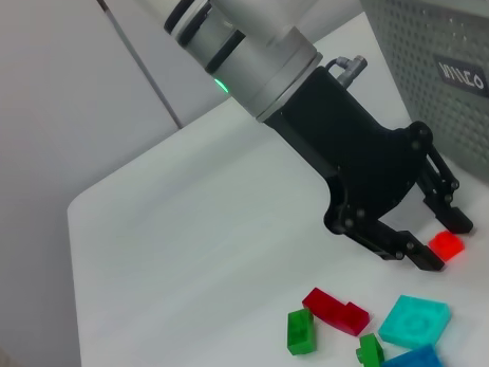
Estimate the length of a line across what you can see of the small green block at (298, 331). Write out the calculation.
Real span ≈ 1.8 cm
Opposite edges: (287, 332), (314, 331)
Apparent span = √((314 − 287)² + (332 − 331)²) = 27 px
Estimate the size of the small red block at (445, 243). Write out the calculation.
Real span ≈ 1.8 cm
Opposite edges: (436, 235), (456, 254)
Apparent span = √((456 − 436)² + (254 − 235)²) = 28 px
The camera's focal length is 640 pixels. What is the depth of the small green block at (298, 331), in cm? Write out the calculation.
Depth = focal length × real span / apparent span = 640 × 1.8 / 27 = 42.7 cm
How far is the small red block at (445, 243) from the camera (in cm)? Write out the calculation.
Depth = focal length × real span / apparent span = 640 × 1.8 / 28 = 41.1 cm
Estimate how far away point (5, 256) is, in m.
0.858
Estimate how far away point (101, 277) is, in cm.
64.0
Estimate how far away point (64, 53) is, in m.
0.766
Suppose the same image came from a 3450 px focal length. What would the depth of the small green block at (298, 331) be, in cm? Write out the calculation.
Depth = focal length × real span / apparent span = 3450 × 1.8 / 27 = 230.0 cm
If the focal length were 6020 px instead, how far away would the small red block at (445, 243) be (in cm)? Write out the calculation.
Depth = focal length × real span / apparent span = 6020 × 1.8 / 28 = 387.0 cm
